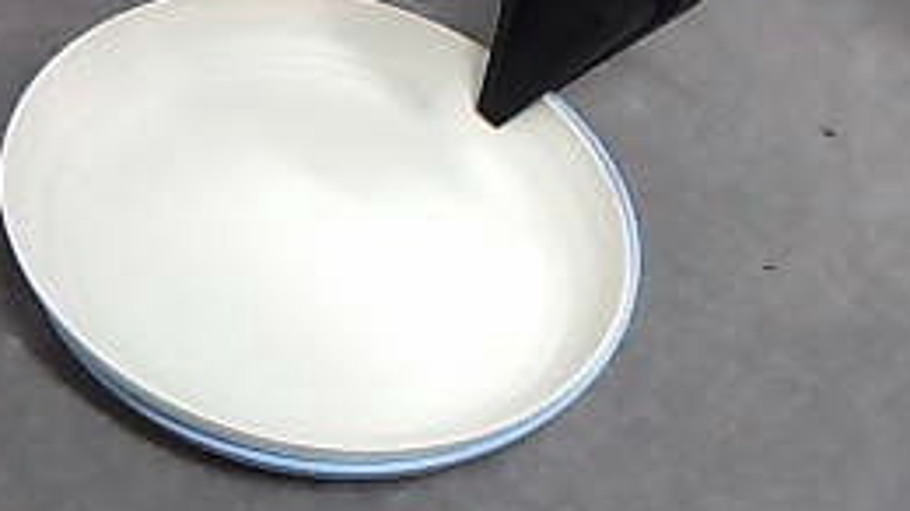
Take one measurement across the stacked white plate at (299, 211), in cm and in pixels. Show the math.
Real size ≈ 20.5 cm
Edges: (5, 232), (638, 232)
Size in the image = 638 - 5 = 633 px
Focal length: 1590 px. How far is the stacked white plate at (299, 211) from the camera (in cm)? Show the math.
Distance from the camera = focal length · real size / size in the image = 1590 · 20.5 / 633 = 51.5 cm
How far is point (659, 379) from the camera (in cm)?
54.6
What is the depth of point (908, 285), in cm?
59.2
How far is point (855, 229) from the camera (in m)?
0.60
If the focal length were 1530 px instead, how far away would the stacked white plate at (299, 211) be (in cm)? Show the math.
Distance from the camera = focal length · real size / size in the image = 1530 · 20.5 / 633 = 49.5 cm
